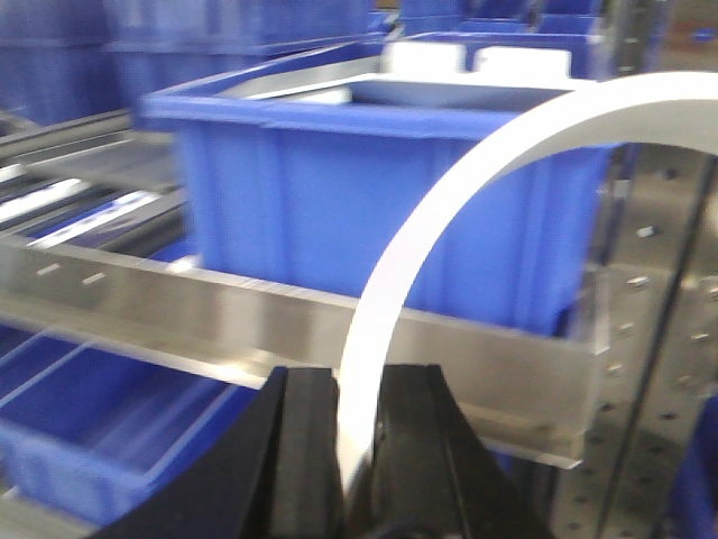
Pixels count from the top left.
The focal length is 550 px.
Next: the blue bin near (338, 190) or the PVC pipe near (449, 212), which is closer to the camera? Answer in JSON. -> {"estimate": "PVC pipe"}
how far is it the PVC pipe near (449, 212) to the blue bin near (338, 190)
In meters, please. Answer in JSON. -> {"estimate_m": 0.309}
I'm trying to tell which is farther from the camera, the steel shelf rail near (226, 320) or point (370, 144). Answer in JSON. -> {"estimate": "steel shelf rail near (226, 320)"}
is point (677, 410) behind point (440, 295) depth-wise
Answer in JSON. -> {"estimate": true}
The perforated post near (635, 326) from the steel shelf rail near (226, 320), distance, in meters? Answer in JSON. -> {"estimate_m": 0.351}
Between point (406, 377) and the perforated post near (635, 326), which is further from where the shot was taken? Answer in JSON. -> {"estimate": "perforated post near (635, 326)"}
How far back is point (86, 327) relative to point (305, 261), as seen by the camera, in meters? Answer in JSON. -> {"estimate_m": 0.122}
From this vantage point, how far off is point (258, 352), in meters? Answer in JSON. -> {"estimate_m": 0.501}
